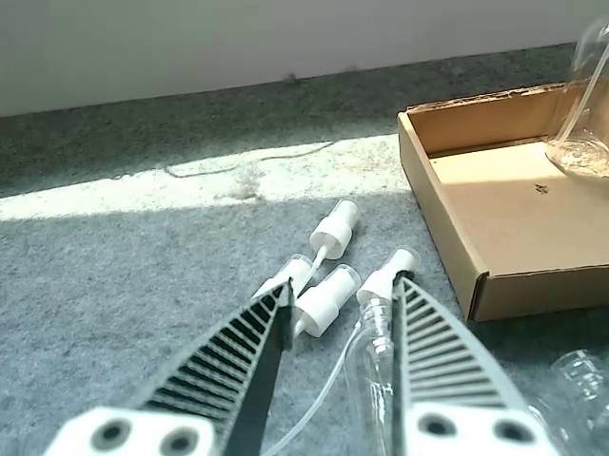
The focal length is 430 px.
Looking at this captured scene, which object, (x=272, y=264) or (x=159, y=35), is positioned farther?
(x=159, y=35)

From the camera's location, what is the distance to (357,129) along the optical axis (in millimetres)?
369

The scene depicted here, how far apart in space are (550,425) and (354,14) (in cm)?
36.3

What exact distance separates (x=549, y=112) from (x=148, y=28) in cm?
35.8

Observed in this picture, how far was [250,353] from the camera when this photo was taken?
101mm

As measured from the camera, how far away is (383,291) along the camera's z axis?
0.751 feet

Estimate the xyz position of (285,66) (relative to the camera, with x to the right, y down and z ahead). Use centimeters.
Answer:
(-1.8, -16.4, 43.8)

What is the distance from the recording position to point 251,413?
0.09 m

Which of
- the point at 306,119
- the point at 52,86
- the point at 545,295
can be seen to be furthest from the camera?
the point at 52,86

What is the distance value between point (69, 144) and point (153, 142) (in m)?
0.09

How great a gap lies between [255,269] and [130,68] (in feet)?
0.95

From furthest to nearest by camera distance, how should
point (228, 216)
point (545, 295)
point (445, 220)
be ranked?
point (228, 216) > point (445, 220) > point (545, 295)

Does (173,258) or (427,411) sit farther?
(173,258)

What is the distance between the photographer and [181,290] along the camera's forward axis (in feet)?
0.90

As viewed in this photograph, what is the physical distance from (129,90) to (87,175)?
0.13 meters

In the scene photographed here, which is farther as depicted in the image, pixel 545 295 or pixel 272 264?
pixel 272 264

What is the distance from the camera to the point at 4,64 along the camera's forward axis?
1.438 ft

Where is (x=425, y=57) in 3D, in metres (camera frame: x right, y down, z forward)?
(0.122, -0.170, 0.431)

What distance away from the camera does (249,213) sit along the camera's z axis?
1.034 feet

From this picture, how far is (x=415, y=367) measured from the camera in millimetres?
99

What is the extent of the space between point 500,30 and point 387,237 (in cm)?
27.1

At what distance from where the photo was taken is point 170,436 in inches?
2.81

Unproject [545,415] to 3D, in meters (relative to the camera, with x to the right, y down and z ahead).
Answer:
(0.109, 0.085, 0.194)
